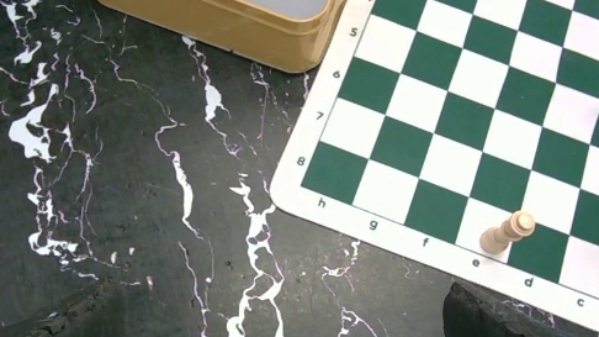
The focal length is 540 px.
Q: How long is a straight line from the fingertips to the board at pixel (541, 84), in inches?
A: 13.2
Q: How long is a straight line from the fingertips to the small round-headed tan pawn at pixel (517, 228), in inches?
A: 8.6
